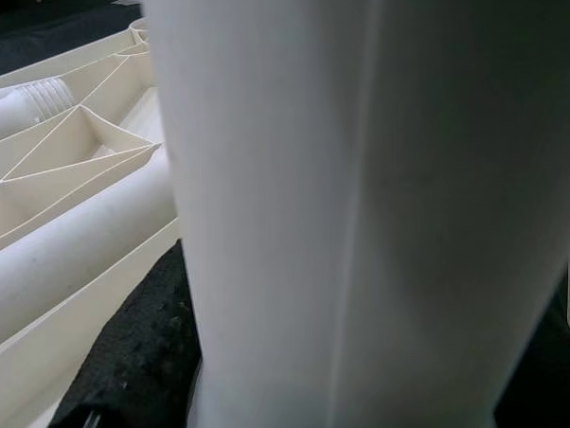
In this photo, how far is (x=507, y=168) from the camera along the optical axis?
0.160ft

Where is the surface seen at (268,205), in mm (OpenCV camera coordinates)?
(-2, -1, 55)

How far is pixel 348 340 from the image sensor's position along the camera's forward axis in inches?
2.41

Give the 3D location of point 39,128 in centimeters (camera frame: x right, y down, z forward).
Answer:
(-17.1, -6.0, 26.9)

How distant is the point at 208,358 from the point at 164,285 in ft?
0.049

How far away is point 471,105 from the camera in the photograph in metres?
0.046

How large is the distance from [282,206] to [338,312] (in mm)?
19

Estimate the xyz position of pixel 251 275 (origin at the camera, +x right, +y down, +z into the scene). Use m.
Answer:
(-0.005, 0.010, 0.060)

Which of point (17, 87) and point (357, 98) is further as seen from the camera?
point (17, 87)

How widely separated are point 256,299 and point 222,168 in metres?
0.022

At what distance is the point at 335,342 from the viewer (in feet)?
0.202

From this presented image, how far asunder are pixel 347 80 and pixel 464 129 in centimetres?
1.6

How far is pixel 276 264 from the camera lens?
5.8cm

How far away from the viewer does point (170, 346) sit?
2.44 inches

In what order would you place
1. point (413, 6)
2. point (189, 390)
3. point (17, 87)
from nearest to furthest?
point (413, 6) < point (189, 390) < point (17, 87)

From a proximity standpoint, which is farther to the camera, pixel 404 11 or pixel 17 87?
pixel 17 87

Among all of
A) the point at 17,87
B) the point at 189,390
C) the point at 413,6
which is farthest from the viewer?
the point at 17,87

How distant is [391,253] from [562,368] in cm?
3.6

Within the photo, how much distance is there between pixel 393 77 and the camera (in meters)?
0.046

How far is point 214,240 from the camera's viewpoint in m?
0.062

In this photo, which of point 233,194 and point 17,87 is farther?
point 17,87

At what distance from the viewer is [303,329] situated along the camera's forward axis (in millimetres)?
62
